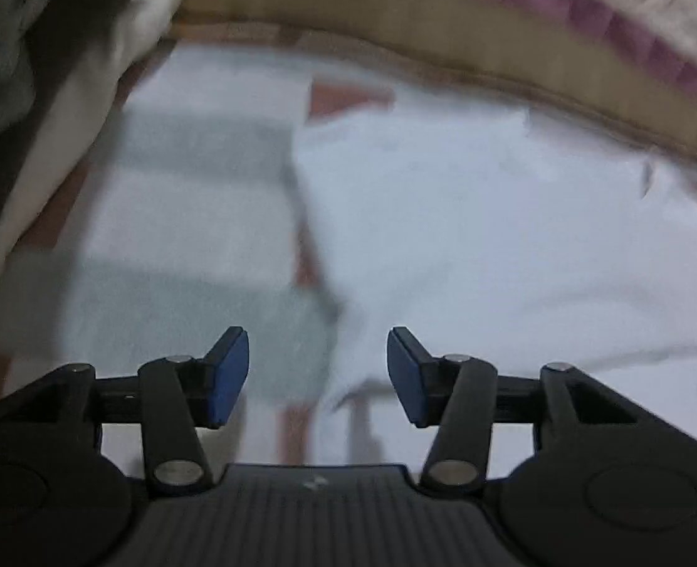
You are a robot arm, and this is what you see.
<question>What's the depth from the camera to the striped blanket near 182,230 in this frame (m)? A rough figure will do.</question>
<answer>0.25m.</answer>
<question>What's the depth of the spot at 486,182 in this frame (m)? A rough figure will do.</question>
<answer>0.31m.</answer>
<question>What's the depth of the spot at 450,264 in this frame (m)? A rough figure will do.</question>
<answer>0.26m.</answer>
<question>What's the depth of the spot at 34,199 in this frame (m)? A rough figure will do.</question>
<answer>0.21m.</answer>
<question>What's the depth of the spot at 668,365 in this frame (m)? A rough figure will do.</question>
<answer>0.27m.</answer>
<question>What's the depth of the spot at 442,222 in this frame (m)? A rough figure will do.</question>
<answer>0.28m.</answer>
